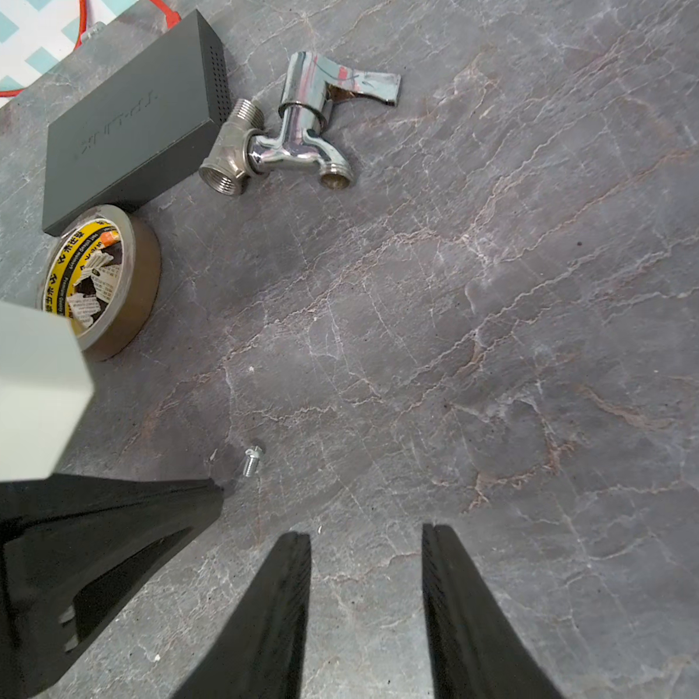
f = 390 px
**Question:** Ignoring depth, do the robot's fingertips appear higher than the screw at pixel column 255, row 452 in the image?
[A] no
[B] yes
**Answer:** A

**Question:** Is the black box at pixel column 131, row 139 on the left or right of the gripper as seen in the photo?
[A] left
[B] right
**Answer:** A

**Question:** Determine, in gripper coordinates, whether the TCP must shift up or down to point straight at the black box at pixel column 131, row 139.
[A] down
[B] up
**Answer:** B

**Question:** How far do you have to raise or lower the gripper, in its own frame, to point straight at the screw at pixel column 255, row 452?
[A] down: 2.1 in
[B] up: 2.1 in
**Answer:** A

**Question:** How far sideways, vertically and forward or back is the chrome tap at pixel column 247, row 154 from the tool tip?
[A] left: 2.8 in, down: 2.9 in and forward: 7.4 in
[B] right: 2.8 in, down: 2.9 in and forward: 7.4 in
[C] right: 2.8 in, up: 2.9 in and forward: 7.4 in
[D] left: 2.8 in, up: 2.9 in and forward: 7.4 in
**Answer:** D

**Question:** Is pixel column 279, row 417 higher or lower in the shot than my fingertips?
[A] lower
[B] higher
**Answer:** B

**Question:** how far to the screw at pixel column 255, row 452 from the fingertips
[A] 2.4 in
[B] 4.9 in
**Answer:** B

